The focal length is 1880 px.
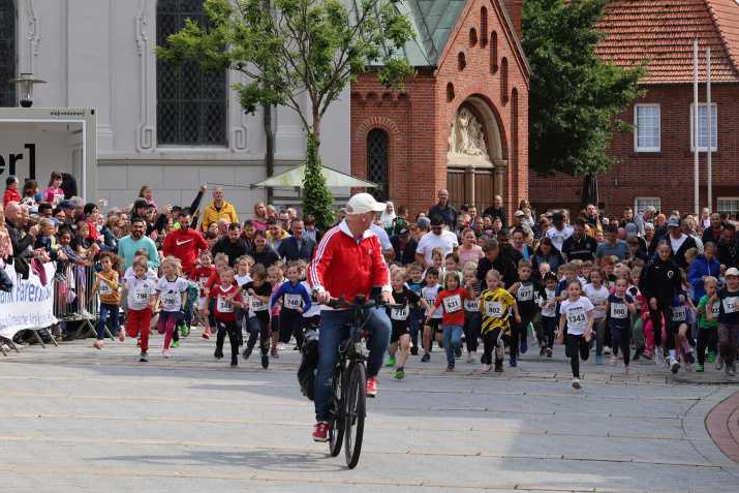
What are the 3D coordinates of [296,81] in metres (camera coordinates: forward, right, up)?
(37.13, -1.45, 3.27)

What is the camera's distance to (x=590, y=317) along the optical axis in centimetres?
2230

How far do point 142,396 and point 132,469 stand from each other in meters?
5.63

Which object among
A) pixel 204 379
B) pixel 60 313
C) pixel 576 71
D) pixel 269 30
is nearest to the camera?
pixel 204 379

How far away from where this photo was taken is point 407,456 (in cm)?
1415

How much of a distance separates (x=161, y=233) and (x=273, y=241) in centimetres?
352

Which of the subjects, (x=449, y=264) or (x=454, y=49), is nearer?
(x=449, y=264)

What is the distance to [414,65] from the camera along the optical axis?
47.7m

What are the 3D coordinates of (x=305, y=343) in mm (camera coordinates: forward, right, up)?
(13962, -474, -720)

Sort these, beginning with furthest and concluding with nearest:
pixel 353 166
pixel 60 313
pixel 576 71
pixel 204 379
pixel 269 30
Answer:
pixel 576 71 > pixel 353 166 > pixel 269 30 > pixel 60 313 > pixel 204 379

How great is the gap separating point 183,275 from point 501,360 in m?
5.30

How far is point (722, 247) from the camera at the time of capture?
26.4 metres

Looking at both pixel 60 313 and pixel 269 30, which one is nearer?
pixel 60 313

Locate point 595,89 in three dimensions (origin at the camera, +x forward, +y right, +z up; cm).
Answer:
(5895, 715, 497)

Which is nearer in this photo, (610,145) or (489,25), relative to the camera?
(489,25)

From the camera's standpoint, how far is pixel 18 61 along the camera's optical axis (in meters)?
40.1

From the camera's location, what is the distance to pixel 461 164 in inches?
1951

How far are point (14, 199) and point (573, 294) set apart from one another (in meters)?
8.12

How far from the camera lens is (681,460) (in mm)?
14373

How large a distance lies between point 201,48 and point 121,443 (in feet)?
76.2

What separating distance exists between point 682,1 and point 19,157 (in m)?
40.7

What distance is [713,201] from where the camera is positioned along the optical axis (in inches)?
2548

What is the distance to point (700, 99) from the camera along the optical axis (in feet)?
214
